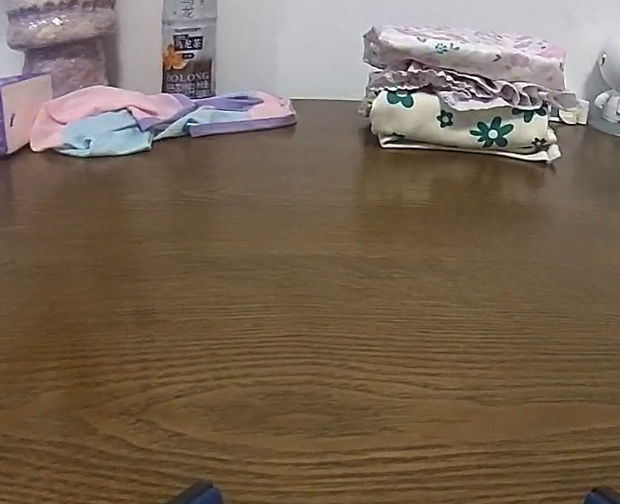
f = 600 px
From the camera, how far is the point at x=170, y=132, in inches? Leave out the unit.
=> 21.1
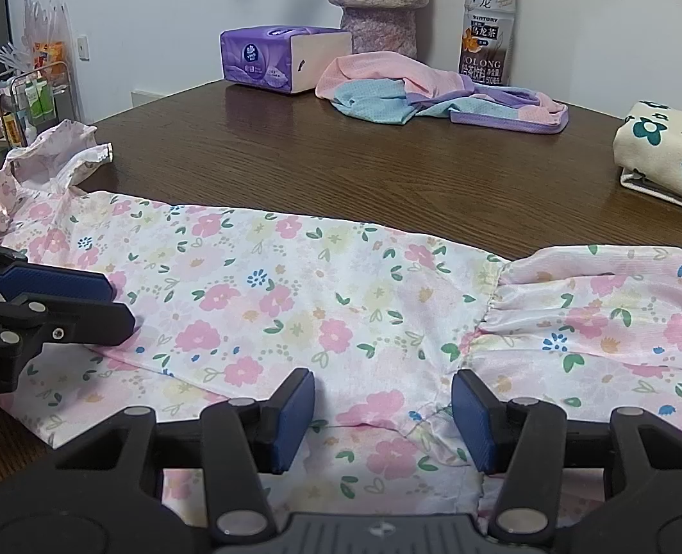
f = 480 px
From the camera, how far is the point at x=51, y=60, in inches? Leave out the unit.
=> 56.0
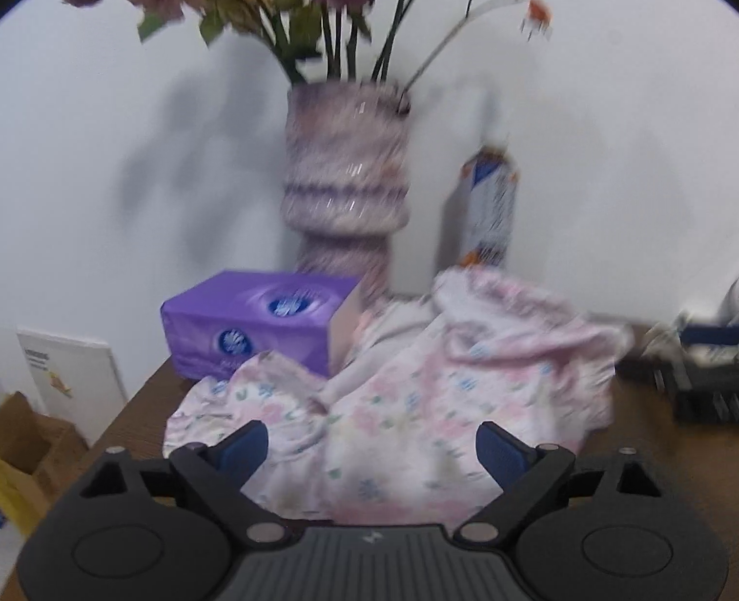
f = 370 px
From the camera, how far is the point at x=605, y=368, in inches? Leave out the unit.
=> 8.7
